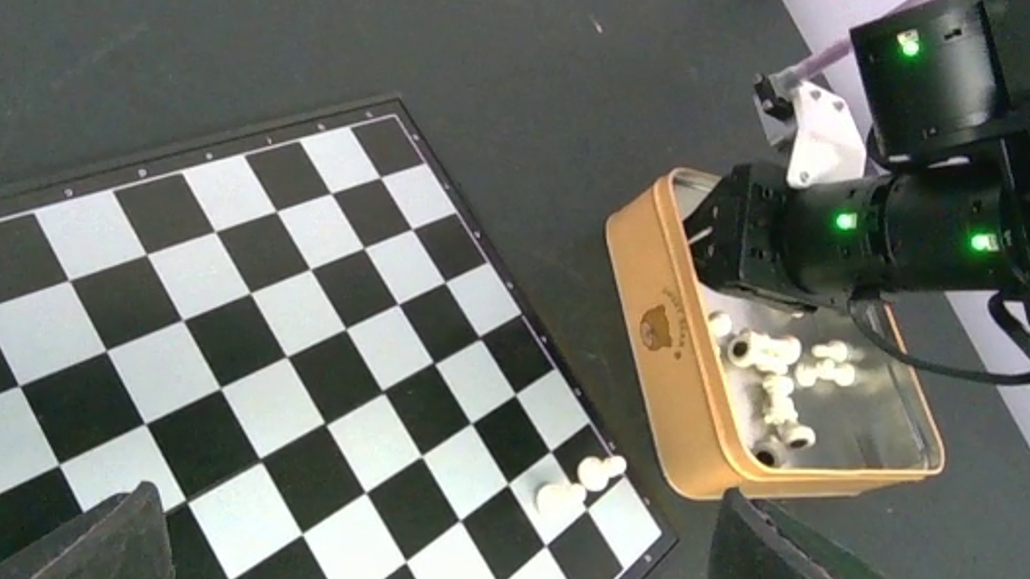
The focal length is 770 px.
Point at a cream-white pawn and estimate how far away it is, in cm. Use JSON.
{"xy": [558, 498], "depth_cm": 35.1}
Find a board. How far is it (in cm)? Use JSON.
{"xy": [268, 322], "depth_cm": 32.2}
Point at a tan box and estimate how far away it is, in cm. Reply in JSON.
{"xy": [878, 439], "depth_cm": 47.8}
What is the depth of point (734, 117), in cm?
62.6
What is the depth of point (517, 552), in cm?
33.1
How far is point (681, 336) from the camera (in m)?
0.409
